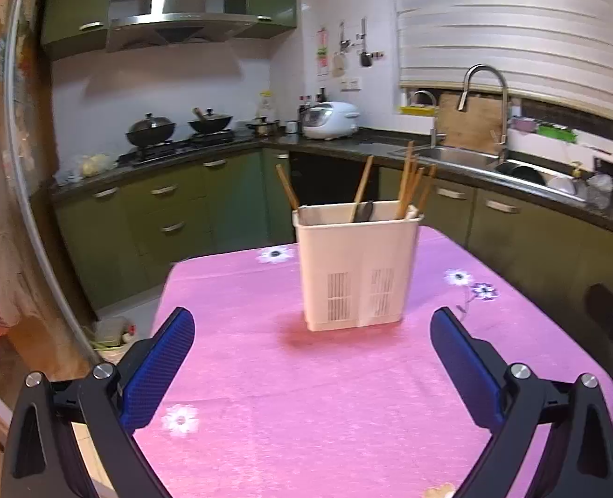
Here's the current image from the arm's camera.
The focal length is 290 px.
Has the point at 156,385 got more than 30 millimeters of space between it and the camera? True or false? true
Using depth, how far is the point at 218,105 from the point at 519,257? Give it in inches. 83.6 inches
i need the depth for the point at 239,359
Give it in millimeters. 338 millimeters
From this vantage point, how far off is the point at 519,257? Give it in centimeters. 74.5 centimeters
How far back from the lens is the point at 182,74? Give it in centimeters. 164.7 centimeters
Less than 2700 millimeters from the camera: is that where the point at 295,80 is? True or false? true
